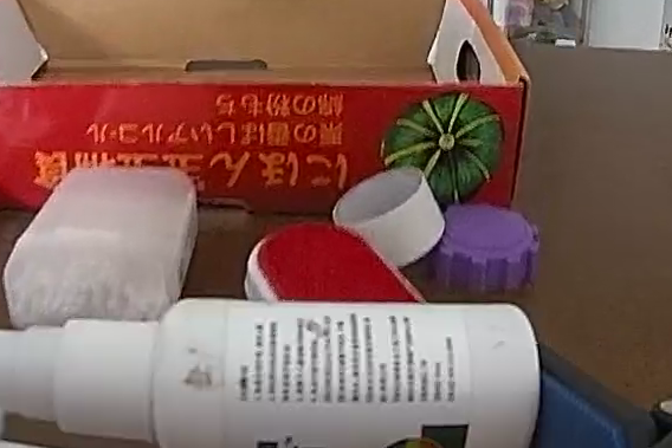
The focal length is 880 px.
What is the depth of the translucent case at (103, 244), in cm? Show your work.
Real size ~ 7.4 cm
Edge pixels: (13, 249), (196, 240)
Size in the image = sqrt((196 - 13)**2 + (249 - 240)**2) = 183 px
Depth = focal length * real size / size in the image = 880 * 7.4 / 183 = 35.6 cm
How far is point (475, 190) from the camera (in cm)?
42.2
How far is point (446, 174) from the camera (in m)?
0.418
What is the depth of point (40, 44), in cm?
64.6
